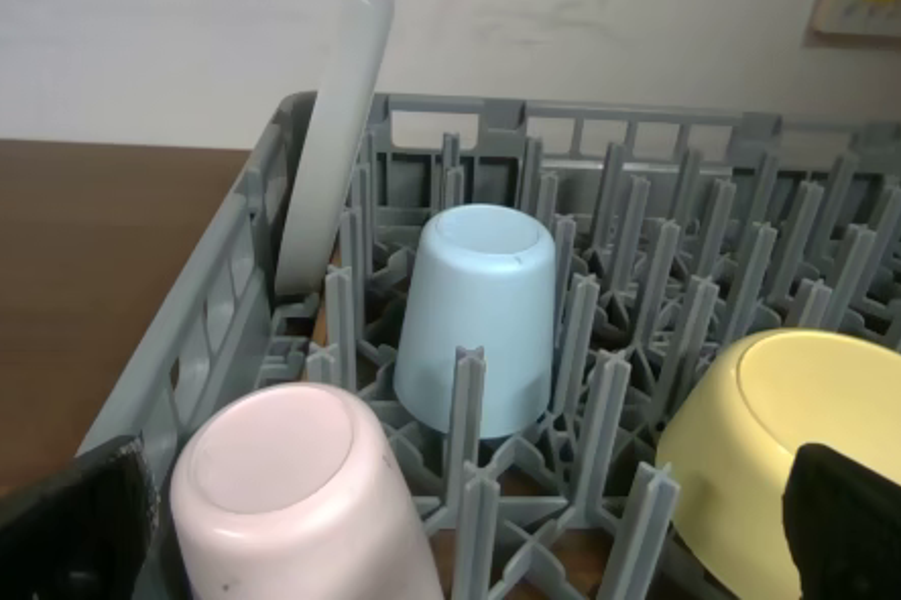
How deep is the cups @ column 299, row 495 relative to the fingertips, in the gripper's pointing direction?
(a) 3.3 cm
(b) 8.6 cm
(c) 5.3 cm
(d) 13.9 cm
c
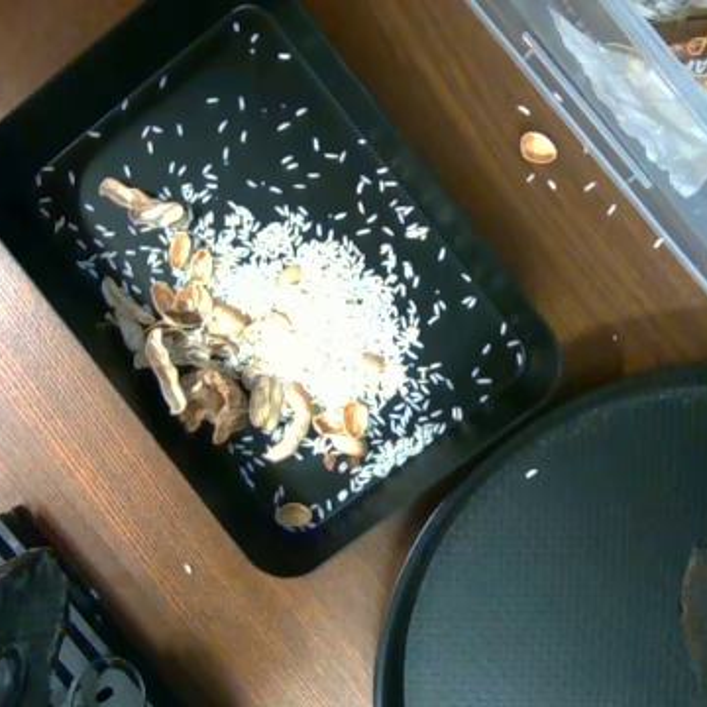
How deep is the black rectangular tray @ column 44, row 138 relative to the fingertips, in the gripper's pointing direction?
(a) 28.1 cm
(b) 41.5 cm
a
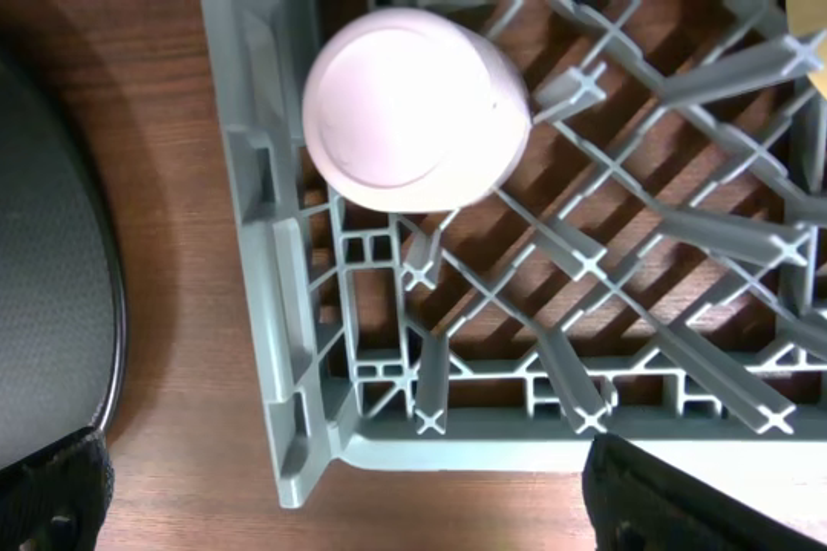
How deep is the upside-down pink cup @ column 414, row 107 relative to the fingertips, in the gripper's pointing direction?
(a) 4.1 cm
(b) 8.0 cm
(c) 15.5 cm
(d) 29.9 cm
b
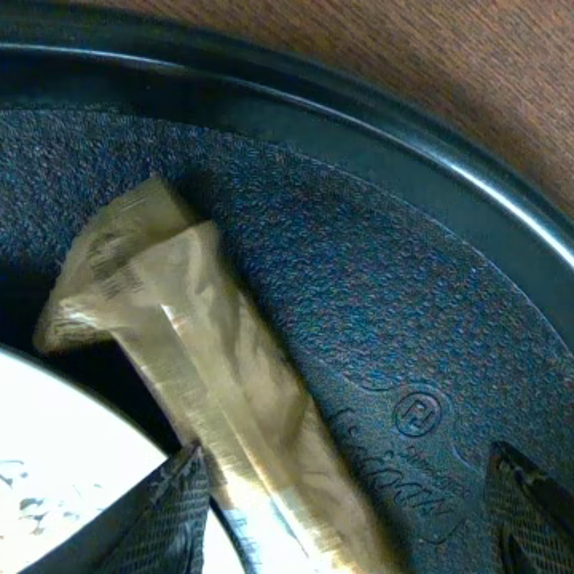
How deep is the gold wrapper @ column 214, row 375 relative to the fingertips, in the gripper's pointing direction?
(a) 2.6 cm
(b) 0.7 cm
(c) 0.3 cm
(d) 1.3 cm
a
